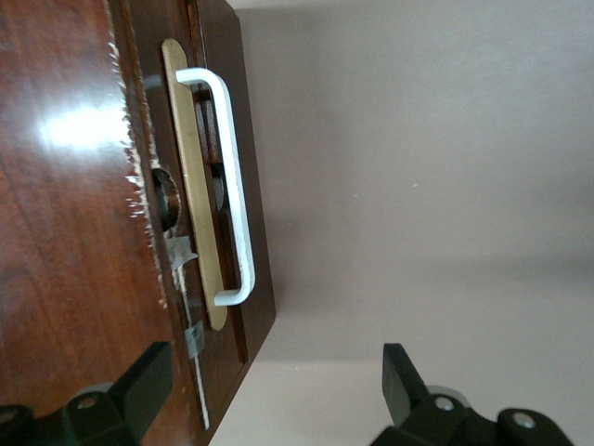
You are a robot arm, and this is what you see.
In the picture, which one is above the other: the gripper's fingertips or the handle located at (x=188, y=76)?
the handle located at (x=188, y=76)

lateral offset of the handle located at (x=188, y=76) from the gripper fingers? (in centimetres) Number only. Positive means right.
-6.3

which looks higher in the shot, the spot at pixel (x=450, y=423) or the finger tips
the finger tips

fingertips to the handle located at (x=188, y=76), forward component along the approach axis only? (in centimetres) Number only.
8.6

